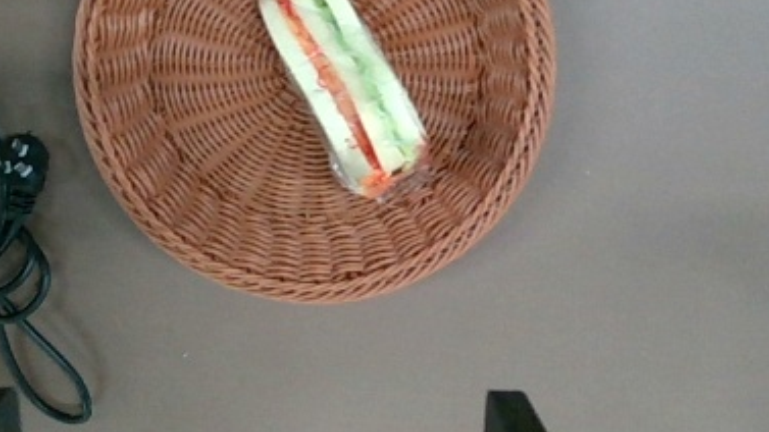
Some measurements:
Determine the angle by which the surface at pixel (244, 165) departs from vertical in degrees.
88 deg
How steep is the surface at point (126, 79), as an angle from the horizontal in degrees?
58 deg
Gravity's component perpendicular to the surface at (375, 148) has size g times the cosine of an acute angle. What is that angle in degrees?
31 deg
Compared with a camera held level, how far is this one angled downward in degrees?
71 deg
